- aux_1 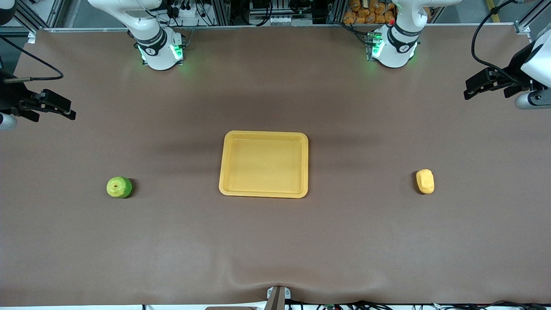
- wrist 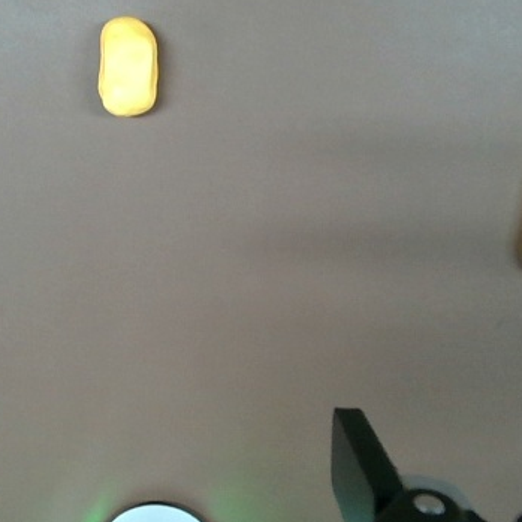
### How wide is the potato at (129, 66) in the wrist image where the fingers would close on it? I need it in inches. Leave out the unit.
2.2

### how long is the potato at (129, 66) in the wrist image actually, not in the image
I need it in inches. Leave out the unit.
3.6

